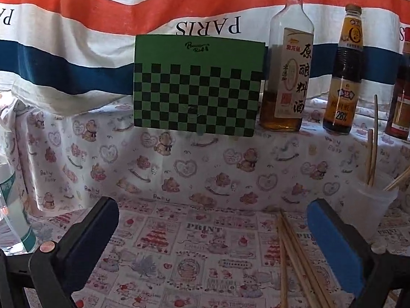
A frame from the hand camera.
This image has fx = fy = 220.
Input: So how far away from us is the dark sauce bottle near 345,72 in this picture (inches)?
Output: Approx. 13.2in.
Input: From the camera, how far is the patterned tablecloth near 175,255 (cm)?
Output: Approx. 26.5cm.
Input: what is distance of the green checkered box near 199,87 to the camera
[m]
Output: Approx. 0.291m.
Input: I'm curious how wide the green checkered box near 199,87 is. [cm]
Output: Approx. 17.3cm.
